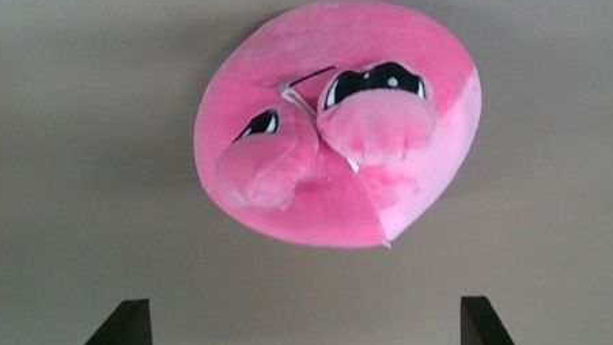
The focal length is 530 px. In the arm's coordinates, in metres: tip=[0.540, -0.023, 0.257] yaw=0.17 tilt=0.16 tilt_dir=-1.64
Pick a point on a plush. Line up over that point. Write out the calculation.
Plush: pixel (336, 124)
Going straight down, the gripper lands at: (325, 178)
Gap right in the image: about 0.007 m
Gap up in the image: about 0.034 m
Image right, in the arm's axes = (cos(yaw), sin(yaw)) = (cos(0.17), sin(0.17)) = (0.986, 0.169)
Image up, in the arm's axes = (-sin(yaw), cos(yaw)) = (-0.169, 0.986)
Move = gap right * image right + gap up * image up = 0.007 * (0.986, 0.169) + 0.034 * (-0.169, 0.986) = (0.001, 0.035) m
Goal = tip + move = (0.540, -0.023) + (0.001, 0.035) = (0.541, 0.012) m
Distance to move = sqrt(0.001^2 + 0.035^2) = 0.035 m
Already lined up (within 0.02 m)? 0.035 >= 0.02, so no
